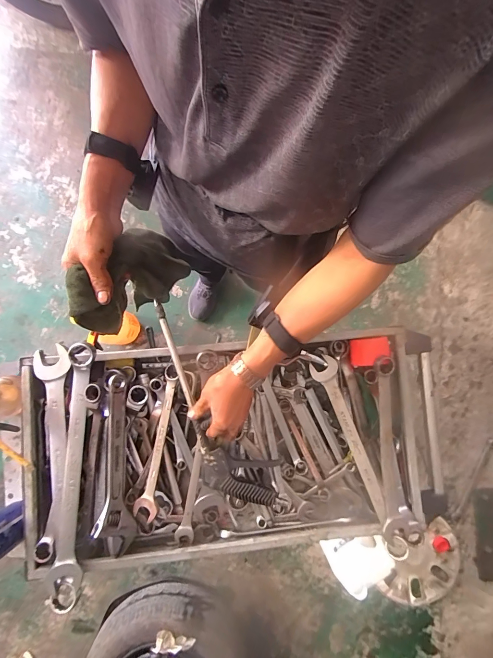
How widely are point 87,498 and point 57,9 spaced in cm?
192.1

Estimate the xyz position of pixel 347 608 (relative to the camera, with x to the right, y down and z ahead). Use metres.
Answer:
(0.385, 1.062, 1.211)

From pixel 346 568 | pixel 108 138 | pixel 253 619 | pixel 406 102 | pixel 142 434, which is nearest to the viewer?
pixel 406 102

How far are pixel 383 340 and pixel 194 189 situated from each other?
385mm

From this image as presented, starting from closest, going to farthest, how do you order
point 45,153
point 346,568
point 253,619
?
point 346,568
point 253,619
point 45,153

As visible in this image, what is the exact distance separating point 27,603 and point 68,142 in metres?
1.71

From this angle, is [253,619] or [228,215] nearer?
[228,215]

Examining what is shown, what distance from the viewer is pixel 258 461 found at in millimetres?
552

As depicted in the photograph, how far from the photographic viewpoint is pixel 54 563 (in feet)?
1.53

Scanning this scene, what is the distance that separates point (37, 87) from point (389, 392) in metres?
1.82

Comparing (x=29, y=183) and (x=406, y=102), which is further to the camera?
(x=29, y=183)

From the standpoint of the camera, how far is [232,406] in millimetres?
457

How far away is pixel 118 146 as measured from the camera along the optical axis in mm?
388

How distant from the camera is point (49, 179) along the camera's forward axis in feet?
4.25

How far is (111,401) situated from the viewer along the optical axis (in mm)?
514

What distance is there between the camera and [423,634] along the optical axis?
3.881 ft

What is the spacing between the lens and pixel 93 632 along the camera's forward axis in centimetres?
116.7

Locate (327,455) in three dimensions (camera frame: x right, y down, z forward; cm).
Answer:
(14.3, 22.4, 56.2)

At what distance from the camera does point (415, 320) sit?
1.30m

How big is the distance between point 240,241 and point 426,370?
0.40 m

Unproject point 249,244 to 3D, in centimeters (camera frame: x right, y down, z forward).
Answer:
(0.4, -11.6, 43.8)

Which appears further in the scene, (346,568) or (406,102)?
(346,568)

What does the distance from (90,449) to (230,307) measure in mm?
836
